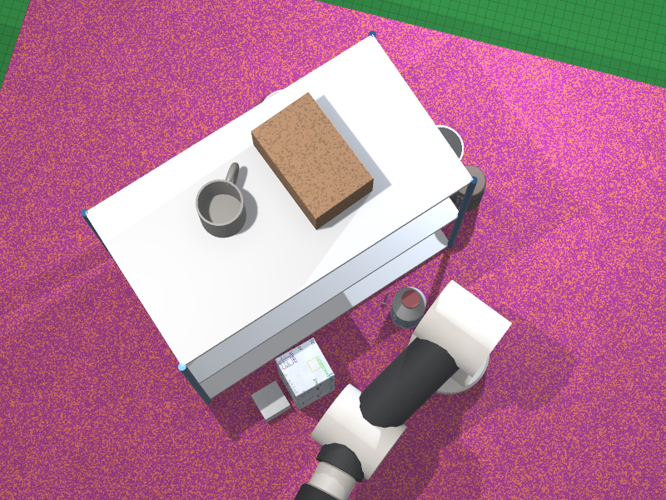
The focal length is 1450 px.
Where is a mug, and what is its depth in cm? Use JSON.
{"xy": [221, 205], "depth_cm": 211.8}
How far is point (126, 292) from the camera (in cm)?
254.5
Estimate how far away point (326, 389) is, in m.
2.44
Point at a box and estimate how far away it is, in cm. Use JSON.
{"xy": [305, 373], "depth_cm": 231.1}
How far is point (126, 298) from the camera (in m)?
2.54
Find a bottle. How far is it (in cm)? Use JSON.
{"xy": [408, 307], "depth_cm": 240.4}
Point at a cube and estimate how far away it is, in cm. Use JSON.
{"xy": [270, 401], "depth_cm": 245.6}
